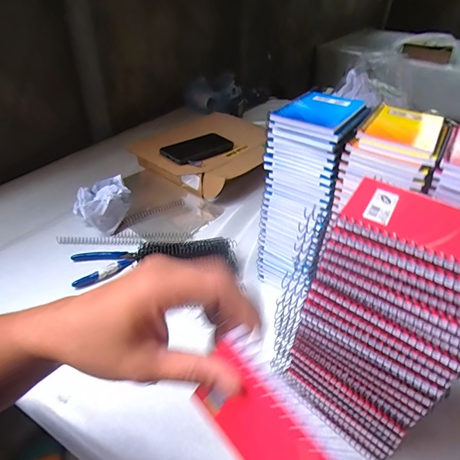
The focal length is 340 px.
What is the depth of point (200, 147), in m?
0.79
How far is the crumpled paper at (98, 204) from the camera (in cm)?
63.6
